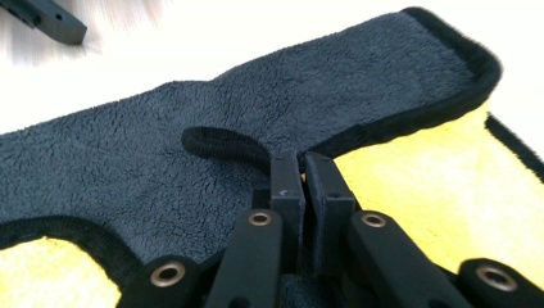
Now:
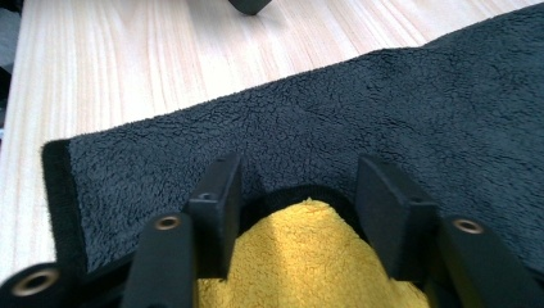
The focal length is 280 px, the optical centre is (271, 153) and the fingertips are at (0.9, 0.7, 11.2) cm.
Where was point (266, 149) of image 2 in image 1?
[38, 186]
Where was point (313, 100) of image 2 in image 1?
[95, 134]
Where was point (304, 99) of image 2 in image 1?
[86, 134]
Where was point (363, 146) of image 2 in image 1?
[136, 176]
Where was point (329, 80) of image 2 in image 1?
[116, 113]
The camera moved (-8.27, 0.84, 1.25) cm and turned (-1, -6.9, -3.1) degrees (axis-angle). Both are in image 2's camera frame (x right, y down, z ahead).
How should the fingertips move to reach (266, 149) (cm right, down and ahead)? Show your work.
Same point in image 1: (38, 186)
Lens distortion: small
Without the rotation = (38, 186) rotated by (1, 6.9, 3.1) degrees = (89, 168)
Disparity in x = 89 - 266 = -177 px
Pixels from centre = 89 - 271 = -182 px
Depth = (focal length * move right - pixels from centre * move ahead) / disparity = (280 * (-8.27) - (-182) * 1.25) / (-177) = (-2315.6 - (-227.5)) / (-177) = -2088.1 / (-177) = 11.8 cm
Right of the camera = (x - centre x) * depth / focal length = (266 - 271) * 11.8 / 280 = -0.2 cm
Down from the camera = (y - centre y) * depth / focal length = (149 - 153) * 11.8 / 280 = -0.2 cm
Offset = (right, down, depth) - fingertips = (-0.2, -0.2, 11.8) - (0.9, 0.7, 11.2) = (-1.1, -0.9, 0.6) cm
Would closing now pinch that exact spot? maybe
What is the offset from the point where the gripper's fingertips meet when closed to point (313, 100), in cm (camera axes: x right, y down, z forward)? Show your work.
Same point in image 1: (95, 134)
Lens distortion: small
Without the rotation = (95, 134) rotated by (1, 6.9, 3.1) degrees = (140, 122)
Disparity in x = 140 - 313 = -173 px
Pixels from centre = 140 - 271 = -131 px
Depth = (focal length * move right - pixels from centre * move ahead) / disparity = (280 * (-8.27) - (-131) * 1.25) / (-173) = (-2315.6 - (-163.75)) / (-173) = -2151.85 / (-173) = 12.4 cm
Right of the camera = (x - centre x) * depth / focal length = (313 - 271) * 12.4 / 280 = 1.9 cm
Down from the camera = (y - centre y) * depth / focal length = (100 - 153) * 12.4 / 280 = -2.3 cm
Offset = (right, down, depth) - fingertips = (1.9, -2.3, 12.4) - (0.9, 0.7, 11.2) = (1.0, -3.0, 1.2) cm
Would closing now pinch that exact spot? no
